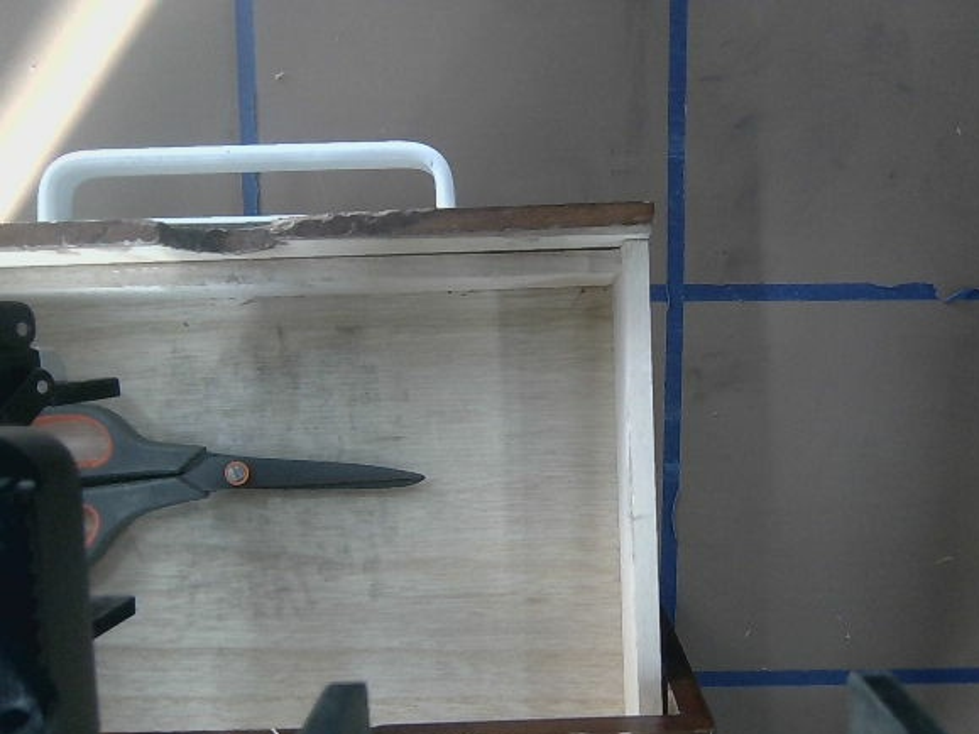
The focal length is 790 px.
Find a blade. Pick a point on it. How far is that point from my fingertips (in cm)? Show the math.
Where the fingertips would meet: pixel (603, 692), depth ~ 16.0 cm
Blade: pixel (220, 472), depth ~ 33.9 cm
Forward = object depth - fingertip depth = 33.9 - 16.0 = 17.9 cm
Right of the fingertips ~ -15.2 cm
Down from the fingertips ~ -3.0 cm
Distance = sqrt(forward**2 + right**2 + down**2) = sqrt(17.9**2 + (-15.2)**2 + (-3.0)**2) = 23.7 cm
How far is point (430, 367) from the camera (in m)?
0.347
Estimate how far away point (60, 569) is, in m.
0.152
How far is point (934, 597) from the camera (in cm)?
48.0
